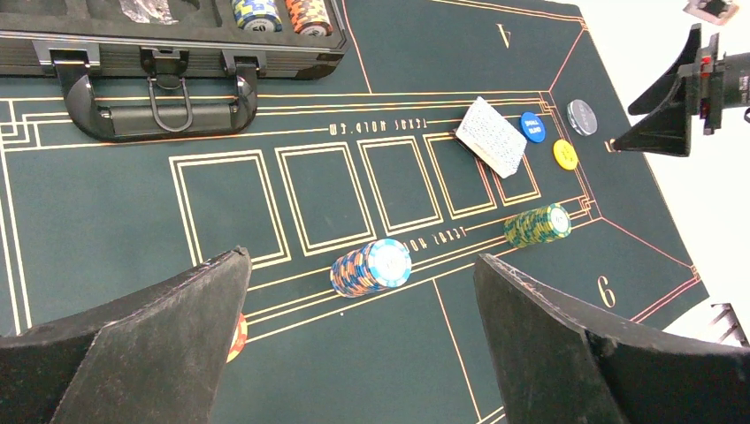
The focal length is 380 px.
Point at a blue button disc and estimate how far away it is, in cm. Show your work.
Pixel: (532, 125)
Endpoints: (521, 115), (544, 139)
Size in pixels = sqrt((544 - 521)^2 + (139 - 115)^2) = 33 px
True size: about 4.9 cm
Distance = focal length * true size / size in pixels = 380 * 4.9 / 33 = 56.4 cm
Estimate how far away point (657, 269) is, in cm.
61.6
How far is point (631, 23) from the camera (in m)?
0.724
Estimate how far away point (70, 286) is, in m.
0.262
